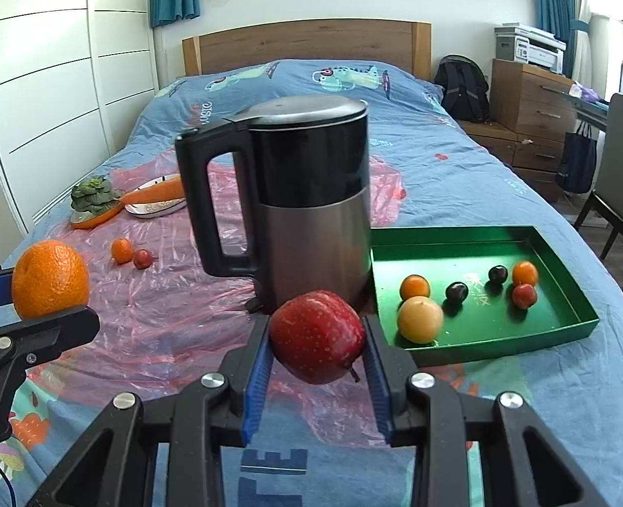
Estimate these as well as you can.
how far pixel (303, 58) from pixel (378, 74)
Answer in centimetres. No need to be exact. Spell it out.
Fifty-five centimetres
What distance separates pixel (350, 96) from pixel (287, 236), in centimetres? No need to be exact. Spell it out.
One hundred sixteen centimetres
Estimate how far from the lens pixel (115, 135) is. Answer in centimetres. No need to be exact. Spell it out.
One hundred thirty-five centimetres
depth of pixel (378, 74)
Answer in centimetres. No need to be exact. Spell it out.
One hundred twenty-four centimetres
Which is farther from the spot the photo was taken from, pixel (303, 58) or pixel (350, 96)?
Pixel (303, 58)
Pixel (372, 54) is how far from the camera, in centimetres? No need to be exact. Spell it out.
One hundred forty-seven centimetres
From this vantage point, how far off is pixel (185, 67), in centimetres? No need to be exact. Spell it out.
One hundred fifty-seven centimetres
